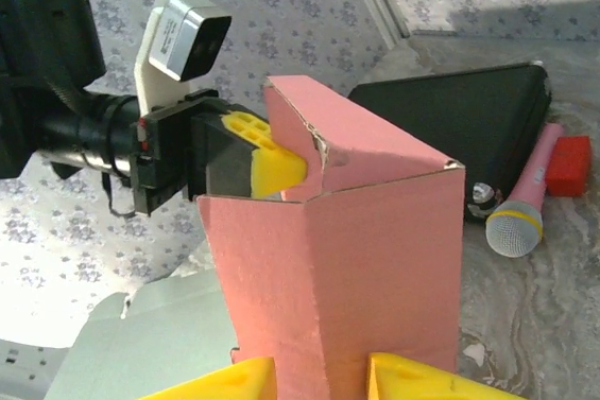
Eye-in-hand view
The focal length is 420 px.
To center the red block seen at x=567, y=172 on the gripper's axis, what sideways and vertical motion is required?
right: 9.9 inches, down: 2.5 inches
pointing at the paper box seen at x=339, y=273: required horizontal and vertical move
right: 0.1 inches, up: 1.0 inches
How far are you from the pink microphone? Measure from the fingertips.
13.9 inches
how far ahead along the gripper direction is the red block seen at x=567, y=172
12.8 inches
